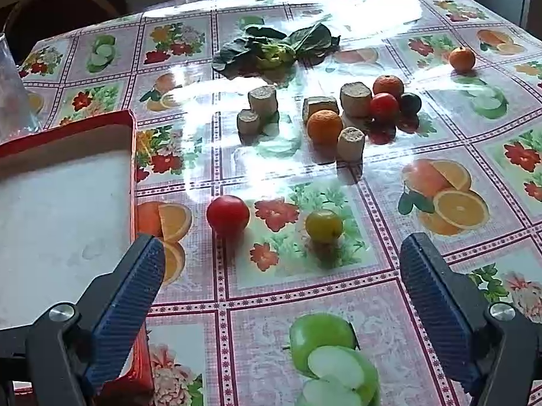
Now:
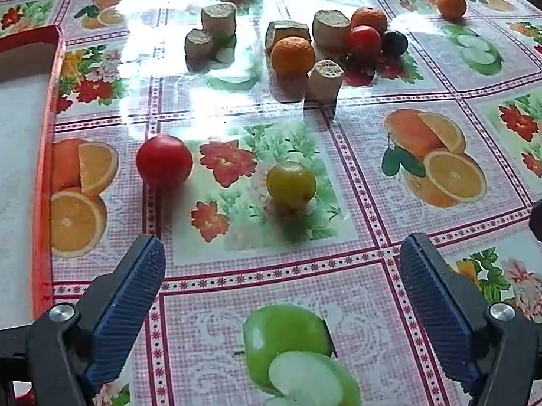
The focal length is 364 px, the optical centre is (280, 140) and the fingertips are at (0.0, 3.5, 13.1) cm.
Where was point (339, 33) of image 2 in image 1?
[362, 102]
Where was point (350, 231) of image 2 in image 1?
[372, 258]
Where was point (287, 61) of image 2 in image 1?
[320, 131]
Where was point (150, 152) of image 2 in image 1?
[217, 209]
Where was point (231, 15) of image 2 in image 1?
[273, 95]
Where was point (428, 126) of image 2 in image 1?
[438, 171]
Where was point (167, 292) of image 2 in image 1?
[232, 308]
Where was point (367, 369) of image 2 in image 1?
[384, 358]
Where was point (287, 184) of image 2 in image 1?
[320, 225]
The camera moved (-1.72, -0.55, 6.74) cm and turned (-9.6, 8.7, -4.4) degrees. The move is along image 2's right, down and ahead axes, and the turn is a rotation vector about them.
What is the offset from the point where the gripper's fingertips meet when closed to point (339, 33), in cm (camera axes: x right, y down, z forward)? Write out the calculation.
Match in image 1: (362, 102)
Lens distortion: small
Corrected for the turn = (362, 102) rotated by (9.6, -8.7, 4.4) degrees = (312, 45)
Shift in x = 312 - 339 = -27 px
Pixels from centre = 312 - 280 = 32 px
Depth = (focal length * move right - pixels from centre * move ahead) / shift = (364 * (-1.72) - 32 * 6.74) / (-27) = (-626.08 - 215.68) / (-27) = -841.76 / (-27) = 31.2 cm
Right of the camera ~ 5.3 cm
Down from the camera ~ -9.5 cm
From the fingertips = (right, down, depth) - fingertips = (5.3, -9.5, 31.2) - (0.0, 3.5, 13.1) = (5.3, -13.0, 18.1) cm
Would closing now pinch that exact spot? no
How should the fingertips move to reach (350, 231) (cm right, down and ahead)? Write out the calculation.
Match in image 1: (372, 258)
Lens distortion: too large to triangulate
Depth ~ 19.5 cm
Right of the camera ~ 3.9 cm
Down from the camera ~ 5.0 cm
From the fingertips = (right, down, depth) - fingertips = (3.9, 5.0, 19.5) - (0.0, 3.5, 13.1) = (3.9, 1.5, 6.4) cm
Would closing now pinch that exact spot? no
